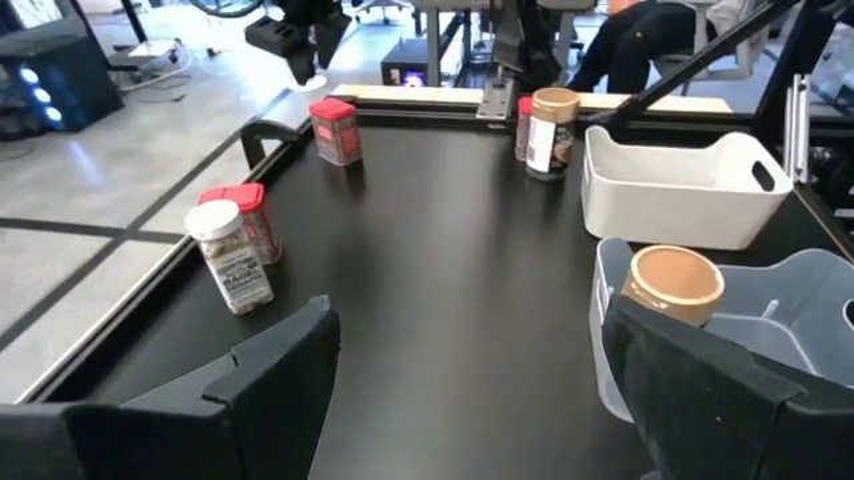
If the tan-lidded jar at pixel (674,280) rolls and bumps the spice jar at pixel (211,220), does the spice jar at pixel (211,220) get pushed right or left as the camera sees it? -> left
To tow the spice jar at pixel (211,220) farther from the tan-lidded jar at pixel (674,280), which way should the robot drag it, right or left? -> left
